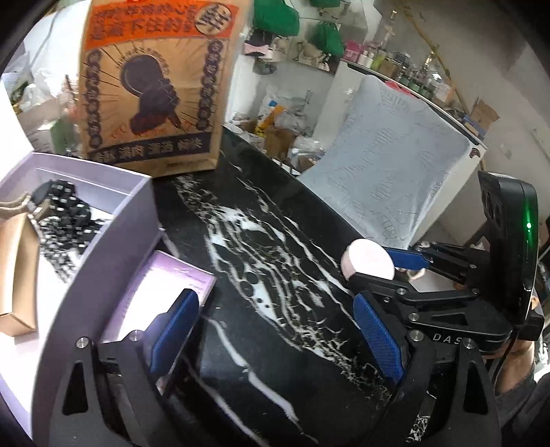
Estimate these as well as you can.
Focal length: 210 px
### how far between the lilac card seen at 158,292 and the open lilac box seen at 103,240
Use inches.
1.9 inches.

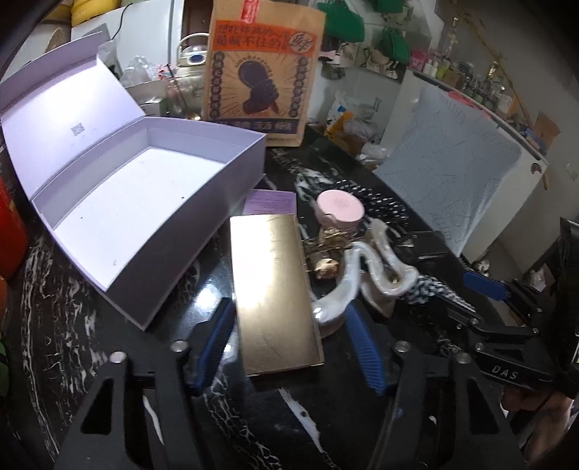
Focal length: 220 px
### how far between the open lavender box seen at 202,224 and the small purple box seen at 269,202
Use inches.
2.8 inches.

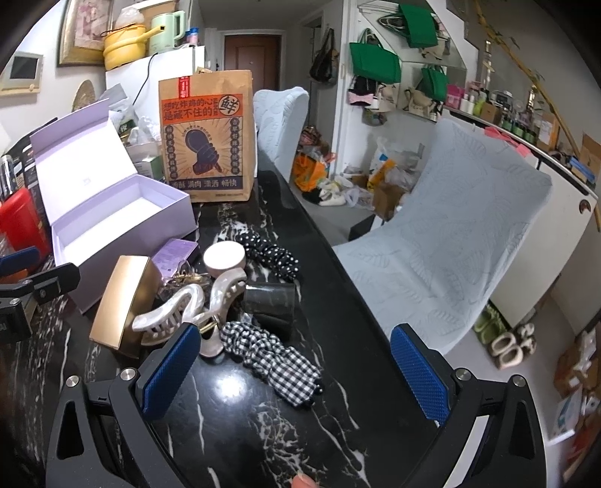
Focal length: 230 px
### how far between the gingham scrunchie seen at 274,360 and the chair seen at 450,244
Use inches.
24.6 inches.

